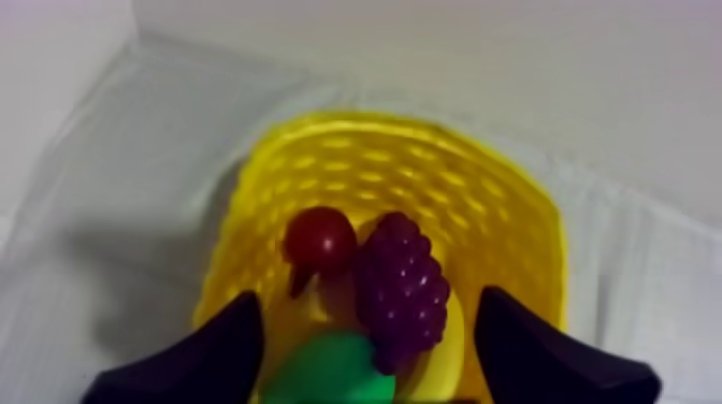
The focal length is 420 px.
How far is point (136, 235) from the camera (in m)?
0.313
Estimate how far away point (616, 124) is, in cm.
38.0
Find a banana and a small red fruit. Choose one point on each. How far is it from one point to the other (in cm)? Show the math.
Banana: pixel (449, 348), depth ≈ 27.8 cm
Small red fruit: pixel (319, 239), depth ≈ 28.6 cm
Difference in the image plane ≈ 12.0 cm
Depth difference = 28.6 − 27.8 = 0.8 cm
Straight-line distance = √(difference in the image plane² + depth difference²) = √(12.0² + 0.8²) = 12.0 cm
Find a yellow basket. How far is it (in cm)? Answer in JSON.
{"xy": [355, 161], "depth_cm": 28.7}
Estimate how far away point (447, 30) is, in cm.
35.7
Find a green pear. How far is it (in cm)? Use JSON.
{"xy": [328, 370], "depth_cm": 23.4}
